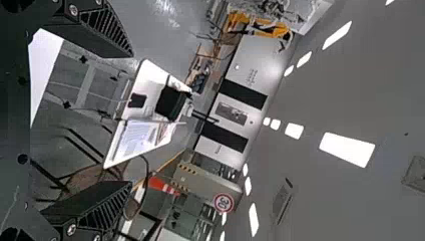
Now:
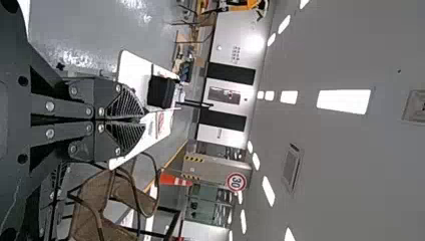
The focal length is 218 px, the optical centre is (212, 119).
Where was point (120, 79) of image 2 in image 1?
[135, 86]
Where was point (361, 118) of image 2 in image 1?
[361, 171]
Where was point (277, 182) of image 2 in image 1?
[264, 212]
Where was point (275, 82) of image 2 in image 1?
[283, 112]
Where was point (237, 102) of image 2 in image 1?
[242, 123]
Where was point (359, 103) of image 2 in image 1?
[361, 156]
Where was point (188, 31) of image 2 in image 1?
[211, 46]
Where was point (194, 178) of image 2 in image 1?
[183, 188]
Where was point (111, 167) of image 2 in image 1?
[105, 165]
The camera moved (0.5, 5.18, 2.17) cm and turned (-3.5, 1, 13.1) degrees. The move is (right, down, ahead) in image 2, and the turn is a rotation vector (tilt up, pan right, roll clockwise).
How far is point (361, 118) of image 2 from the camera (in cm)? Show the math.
Match in image 1: (361, 171)
Lens distortion: small
Without the rotation = (361, 171) rotated by (3.5, -1, -13.1) degrees = (361, 123)
Parallax in y = 123 − 118 = 5 px, too small to triangulate
Estimated depth ≈ 234.9 cm
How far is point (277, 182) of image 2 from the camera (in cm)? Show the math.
Match in image 1: (264, 212)
Lens distortion: small
Without the rotation = (264, 212) rotated by (3.5, -1, -13.1) degrees = (277, 183)
Parallax in y = 183 − 182 = 1 px, too small to triangulate
Estimated depth ≈ 476.5 cm
